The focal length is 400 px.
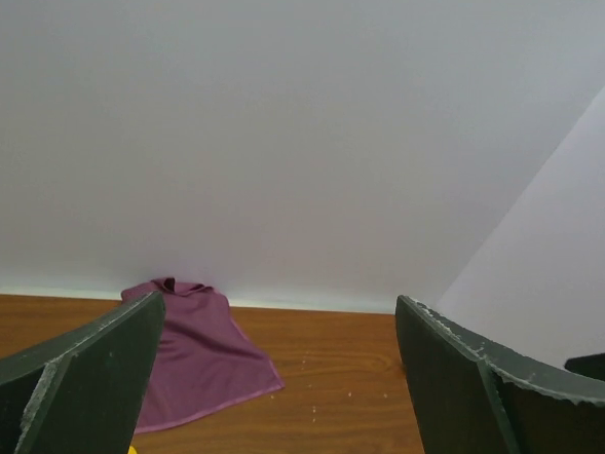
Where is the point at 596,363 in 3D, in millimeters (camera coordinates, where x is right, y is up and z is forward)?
(322, -149, 431)

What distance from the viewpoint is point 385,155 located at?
77.5 centimetres

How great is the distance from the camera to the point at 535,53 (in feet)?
2.399

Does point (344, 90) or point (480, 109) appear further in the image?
point (480, 109)

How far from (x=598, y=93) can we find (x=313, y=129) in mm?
625

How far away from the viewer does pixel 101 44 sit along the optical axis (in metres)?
0.526

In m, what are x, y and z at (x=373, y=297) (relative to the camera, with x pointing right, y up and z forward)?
(0.186, -0.185, 1.051)

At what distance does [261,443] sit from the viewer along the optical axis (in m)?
0.641

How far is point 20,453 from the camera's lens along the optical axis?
71 mm

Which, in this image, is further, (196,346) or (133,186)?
(196,346)

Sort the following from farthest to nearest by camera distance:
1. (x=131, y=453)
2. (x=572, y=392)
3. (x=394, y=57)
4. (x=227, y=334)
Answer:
(x=227, y=334)
(x=394, y=57)
(x=131, y=453)
(x=572, y=392)

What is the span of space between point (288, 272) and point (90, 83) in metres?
0.525

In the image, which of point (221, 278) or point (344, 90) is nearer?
point (344, 90)

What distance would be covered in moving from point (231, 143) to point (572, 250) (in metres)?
0.736

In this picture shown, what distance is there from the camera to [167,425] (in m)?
0.605

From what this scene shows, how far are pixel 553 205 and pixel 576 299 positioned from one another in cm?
21.1

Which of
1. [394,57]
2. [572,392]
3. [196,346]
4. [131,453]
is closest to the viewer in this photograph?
[572,392]

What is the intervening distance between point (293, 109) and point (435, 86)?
0.857 feet

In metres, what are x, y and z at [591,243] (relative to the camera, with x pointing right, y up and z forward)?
(0.591, -0.035, 0.812)

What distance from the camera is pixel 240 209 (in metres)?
0.751

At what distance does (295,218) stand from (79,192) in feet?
1.257

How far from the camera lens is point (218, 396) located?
0.675 metres

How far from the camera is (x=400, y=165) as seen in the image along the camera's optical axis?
0.800m
